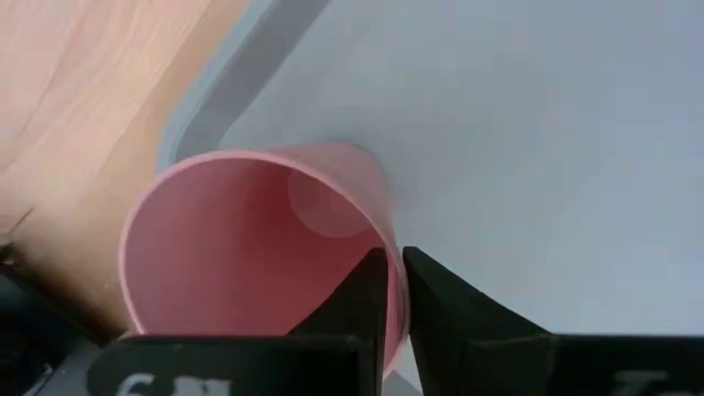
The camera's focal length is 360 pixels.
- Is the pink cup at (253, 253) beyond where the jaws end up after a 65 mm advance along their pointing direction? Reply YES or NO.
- NO.
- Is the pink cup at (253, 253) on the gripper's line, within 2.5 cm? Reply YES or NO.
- NO.
